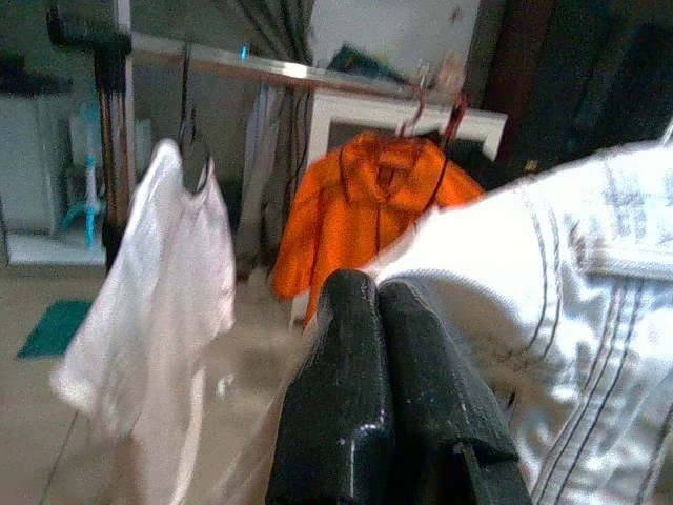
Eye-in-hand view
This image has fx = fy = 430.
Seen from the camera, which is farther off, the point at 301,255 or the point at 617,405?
the point at 301,255
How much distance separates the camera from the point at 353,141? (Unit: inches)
31.6 in
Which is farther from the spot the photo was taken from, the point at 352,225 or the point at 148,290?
the point at 352,225
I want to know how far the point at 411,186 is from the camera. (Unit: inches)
29.8 in
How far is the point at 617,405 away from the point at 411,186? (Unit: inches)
25.6 in
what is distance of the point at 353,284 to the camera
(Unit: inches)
3.3 in
